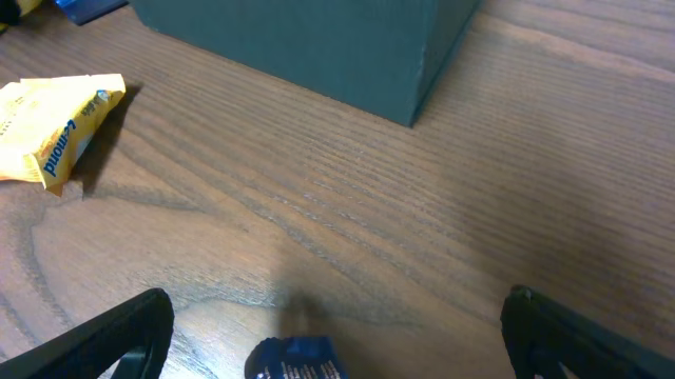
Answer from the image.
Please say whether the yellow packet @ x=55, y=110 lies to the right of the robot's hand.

nope

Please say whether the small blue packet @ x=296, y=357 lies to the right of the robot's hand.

nope

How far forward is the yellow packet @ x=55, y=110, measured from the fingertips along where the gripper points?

0.103 m

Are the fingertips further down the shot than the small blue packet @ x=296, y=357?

nope

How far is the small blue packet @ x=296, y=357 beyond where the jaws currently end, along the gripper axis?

0.012 m

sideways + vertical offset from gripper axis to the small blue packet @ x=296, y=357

left 0.013 m, then down 0.032 m

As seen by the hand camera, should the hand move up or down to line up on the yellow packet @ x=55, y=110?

up

